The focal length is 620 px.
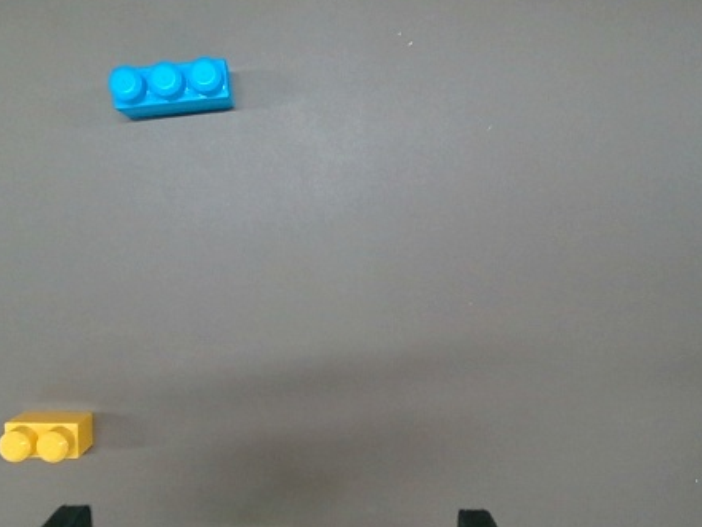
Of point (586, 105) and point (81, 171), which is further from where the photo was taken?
point (586, 105)

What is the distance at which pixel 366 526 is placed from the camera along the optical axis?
1.855 feet

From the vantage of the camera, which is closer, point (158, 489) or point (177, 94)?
point (177, 94)

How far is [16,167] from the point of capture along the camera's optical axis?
52.7 cm

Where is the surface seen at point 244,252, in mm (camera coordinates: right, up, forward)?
(-95, 10, 547)

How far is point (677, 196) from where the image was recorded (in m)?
0.58

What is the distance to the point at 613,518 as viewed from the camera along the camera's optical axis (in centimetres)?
58.5

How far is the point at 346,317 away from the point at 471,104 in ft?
0.72

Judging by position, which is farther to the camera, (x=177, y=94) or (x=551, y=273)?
(x=551, y=273)

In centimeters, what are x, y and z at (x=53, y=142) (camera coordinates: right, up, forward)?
(-26.1, 10.6, 52.9)

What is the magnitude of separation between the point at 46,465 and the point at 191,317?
0.628ft

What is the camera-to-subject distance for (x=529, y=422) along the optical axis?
1.884ft

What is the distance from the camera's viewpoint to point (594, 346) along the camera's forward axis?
1.891 feet

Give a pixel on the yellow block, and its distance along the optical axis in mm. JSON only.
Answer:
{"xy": [50, 438], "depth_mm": 489}

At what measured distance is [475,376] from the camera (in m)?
0.57

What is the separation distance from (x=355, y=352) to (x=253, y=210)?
156 mm

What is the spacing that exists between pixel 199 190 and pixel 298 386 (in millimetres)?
196

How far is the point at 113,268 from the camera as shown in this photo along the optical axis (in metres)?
0.54
